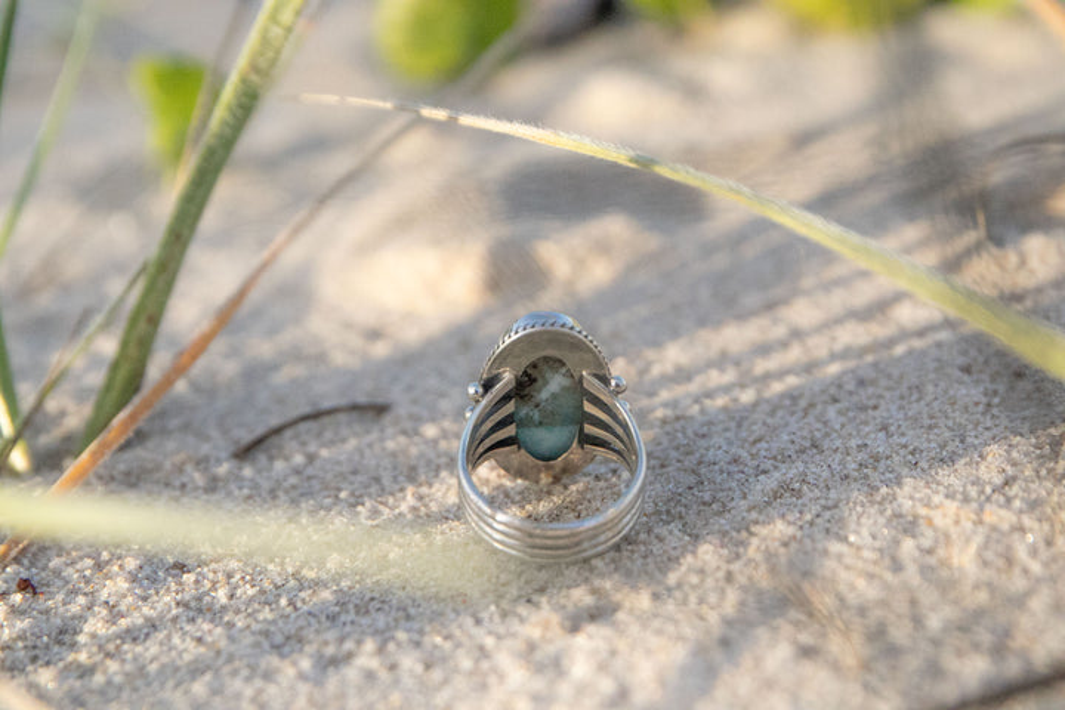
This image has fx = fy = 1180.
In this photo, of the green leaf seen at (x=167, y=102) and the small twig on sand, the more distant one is the green leaf.
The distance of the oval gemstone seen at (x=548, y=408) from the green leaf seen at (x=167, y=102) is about 12.3 centimetres.
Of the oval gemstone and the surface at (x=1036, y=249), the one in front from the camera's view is the oval gemstone.
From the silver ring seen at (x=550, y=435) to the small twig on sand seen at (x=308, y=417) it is 3.6 centimetres.
